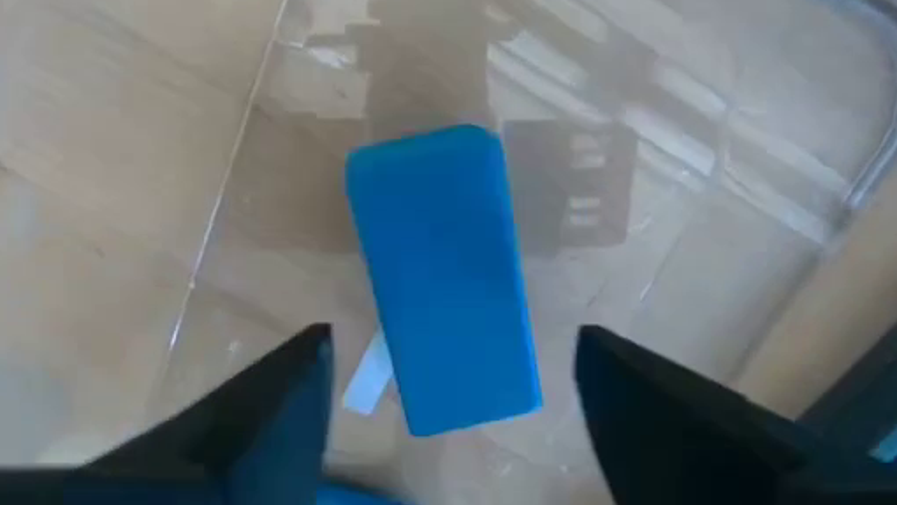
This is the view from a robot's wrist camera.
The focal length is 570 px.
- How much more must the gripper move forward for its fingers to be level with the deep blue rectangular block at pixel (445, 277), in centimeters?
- That'd be 1.3 cm.
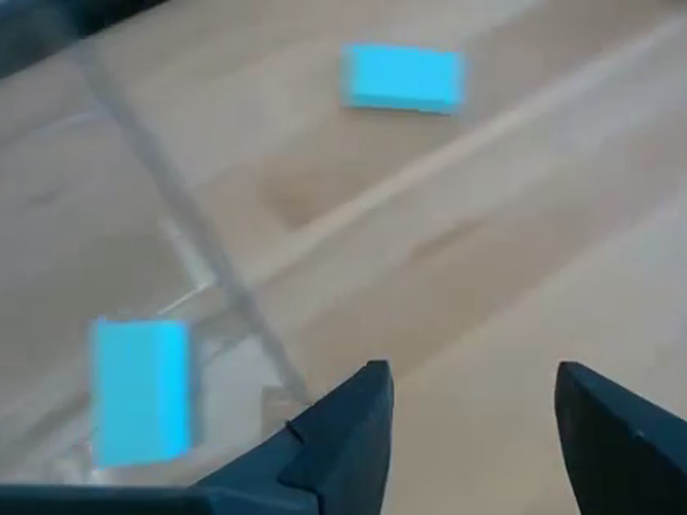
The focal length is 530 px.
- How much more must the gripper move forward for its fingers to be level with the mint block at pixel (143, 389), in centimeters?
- That'd be 10.9 cm.
